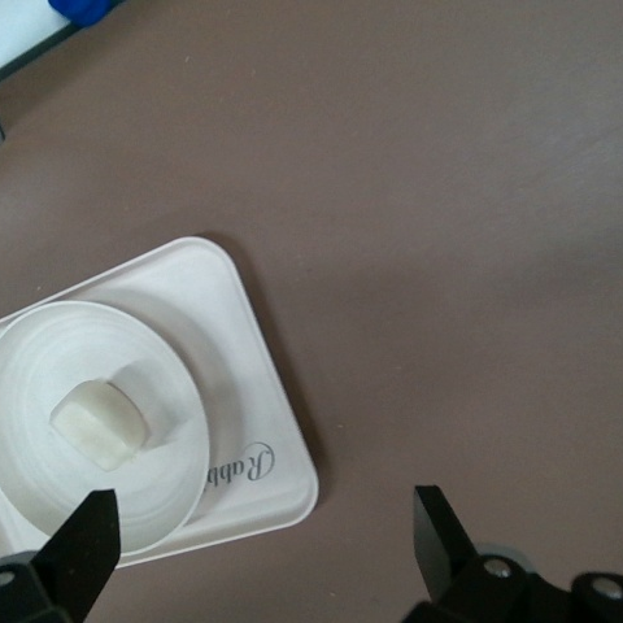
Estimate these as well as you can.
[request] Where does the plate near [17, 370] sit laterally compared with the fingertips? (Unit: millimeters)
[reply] 210 left
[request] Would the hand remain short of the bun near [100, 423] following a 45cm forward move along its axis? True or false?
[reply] false
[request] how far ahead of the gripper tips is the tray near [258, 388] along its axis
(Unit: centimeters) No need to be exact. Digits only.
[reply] 20
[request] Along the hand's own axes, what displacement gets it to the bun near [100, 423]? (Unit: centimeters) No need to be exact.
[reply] 13 left / 4 down / 18 forward
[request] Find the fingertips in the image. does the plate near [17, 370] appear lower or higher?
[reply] higher
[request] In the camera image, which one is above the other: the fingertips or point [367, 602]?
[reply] the fingertips
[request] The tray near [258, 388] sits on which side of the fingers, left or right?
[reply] left
